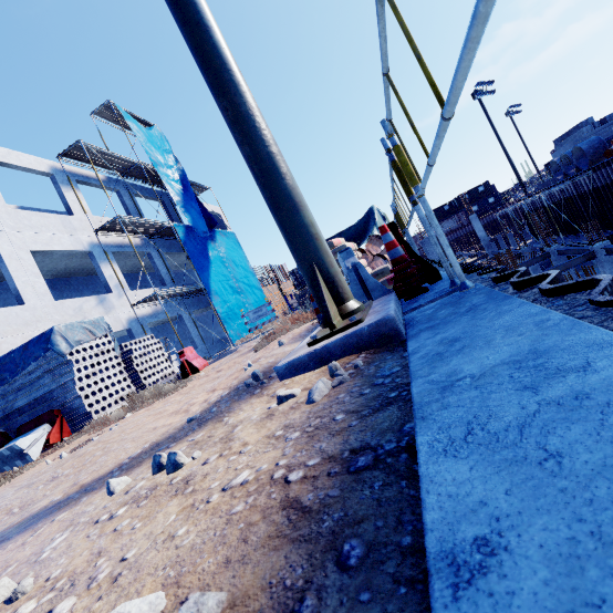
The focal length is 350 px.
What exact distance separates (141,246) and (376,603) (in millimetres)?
21978

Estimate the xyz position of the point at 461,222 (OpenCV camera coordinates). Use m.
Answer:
(26.85, -14.47, 59.59)

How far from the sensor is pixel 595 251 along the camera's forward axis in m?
15.8

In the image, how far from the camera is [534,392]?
881mm

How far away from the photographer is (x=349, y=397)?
167 cm

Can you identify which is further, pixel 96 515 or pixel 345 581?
pixel 96 515

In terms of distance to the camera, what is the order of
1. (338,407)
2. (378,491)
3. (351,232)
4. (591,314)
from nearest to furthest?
1. (378,491)
2. (591,314)
3. (338,407)
4. (351,232)

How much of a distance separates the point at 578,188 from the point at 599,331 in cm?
2913

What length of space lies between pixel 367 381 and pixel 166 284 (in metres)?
20.7

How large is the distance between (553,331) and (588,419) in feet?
1.85

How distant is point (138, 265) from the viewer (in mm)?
23559

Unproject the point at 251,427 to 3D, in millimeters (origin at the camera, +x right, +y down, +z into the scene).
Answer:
(-293, 653, 1956)

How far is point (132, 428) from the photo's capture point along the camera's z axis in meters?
5.14

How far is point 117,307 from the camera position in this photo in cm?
1671

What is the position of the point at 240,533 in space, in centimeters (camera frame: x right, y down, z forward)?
(-17, 60, 97)

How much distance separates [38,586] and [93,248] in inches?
725

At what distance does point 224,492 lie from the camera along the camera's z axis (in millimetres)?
1293

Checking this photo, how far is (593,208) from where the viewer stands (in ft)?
73.4

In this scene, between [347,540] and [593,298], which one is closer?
[347,540]

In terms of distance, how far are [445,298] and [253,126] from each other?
2.19m

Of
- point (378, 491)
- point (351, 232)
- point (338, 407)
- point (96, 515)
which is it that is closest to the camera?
point (378, 491)

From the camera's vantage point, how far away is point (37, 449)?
7986mm

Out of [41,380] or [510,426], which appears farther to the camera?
[41,380]
